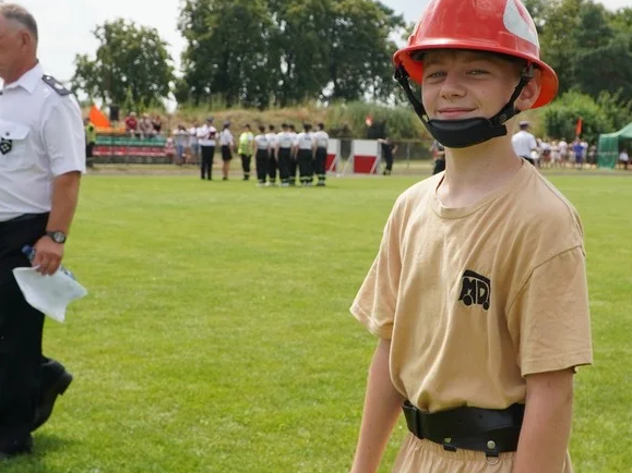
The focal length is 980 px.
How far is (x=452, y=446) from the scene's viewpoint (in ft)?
6.81

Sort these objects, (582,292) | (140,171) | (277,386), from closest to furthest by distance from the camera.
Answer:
1. (582,292)
2. (277,386)
3. (140,171)

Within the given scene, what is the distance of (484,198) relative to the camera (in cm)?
201

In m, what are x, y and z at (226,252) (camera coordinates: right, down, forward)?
(-1.10, 0.19, 12.25)

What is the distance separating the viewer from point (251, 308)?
8.44m

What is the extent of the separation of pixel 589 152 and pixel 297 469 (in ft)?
187

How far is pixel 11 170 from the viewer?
4683 mm

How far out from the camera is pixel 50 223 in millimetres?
4714

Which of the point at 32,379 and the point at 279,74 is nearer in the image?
the point at 32,379

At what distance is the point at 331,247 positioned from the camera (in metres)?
12.9

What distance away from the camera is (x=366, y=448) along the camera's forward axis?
2.28m

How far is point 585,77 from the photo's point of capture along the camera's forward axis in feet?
254

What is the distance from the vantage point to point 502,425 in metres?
2.01

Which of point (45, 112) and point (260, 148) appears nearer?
point (45, 112)

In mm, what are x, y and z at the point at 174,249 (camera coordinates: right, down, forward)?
(-1777, 153, 12491)

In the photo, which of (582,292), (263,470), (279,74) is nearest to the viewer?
(582,292)

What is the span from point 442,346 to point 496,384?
5.4 inches

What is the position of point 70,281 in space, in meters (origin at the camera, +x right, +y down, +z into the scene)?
(-1.18, 0.22, 4.82)

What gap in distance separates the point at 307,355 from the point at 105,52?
6460 cm

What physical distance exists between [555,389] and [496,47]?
69 cm

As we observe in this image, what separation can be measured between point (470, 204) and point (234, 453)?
309 cm

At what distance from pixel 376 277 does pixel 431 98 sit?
0.49 metres

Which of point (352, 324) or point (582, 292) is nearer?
point (582, 292)
